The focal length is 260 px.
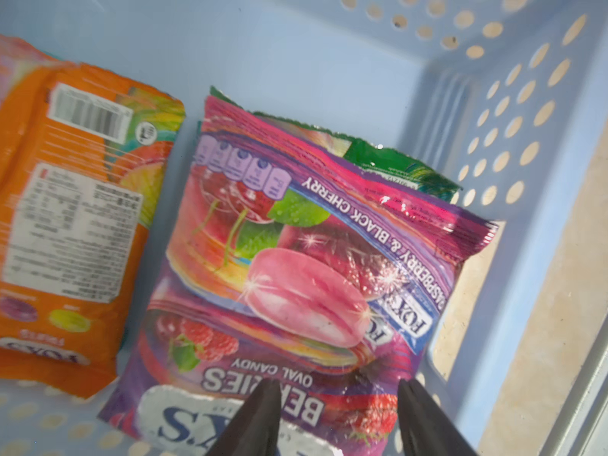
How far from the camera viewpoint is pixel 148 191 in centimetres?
15.1

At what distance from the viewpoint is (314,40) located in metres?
0.159

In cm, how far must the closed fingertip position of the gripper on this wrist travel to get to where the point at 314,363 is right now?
1.2

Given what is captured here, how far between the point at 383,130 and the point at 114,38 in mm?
168

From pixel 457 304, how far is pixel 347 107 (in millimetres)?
121

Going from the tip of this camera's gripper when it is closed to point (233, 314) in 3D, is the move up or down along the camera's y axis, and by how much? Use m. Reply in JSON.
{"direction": "up", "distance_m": 0.024}

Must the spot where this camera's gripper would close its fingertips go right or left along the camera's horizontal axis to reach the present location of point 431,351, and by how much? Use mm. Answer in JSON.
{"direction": "right", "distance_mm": 50}

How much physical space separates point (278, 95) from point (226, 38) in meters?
0.043

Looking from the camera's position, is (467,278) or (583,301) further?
(583,301)

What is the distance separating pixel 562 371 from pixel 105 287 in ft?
0.965

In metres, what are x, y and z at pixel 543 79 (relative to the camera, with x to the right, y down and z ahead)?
(0.100, -0.058, 0.099)

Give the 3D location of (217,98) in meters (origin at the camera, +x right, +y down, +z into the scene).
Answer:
(-0.035, -0.050, 0.113)

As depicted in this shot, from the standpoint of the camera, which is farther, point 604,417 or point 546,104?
point 604,417

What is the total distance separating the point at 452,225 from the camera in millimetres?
102

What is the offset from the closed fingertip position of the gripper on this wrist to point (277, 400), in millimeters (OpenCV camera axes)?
(-20, 1, -4)

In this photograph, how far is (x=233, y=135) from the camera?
0.105 metres

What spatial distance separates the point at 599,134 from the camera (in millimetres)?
77

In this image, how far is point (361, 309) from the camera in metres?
0.096

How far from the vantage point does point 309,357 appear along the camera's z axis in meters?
0.101

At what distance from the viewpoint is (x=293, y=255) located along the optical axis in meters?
0.098

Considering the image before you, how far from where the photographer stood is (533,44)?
0.359 ft

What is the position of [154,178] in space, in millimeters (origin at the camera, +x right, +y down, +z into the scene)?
(-81, -25, 151)

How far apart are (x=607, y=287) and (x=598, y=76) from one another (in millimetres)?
156

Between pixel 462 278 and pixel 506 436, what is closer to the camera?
pixel 462 278

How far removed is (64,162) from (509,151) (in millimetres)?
215
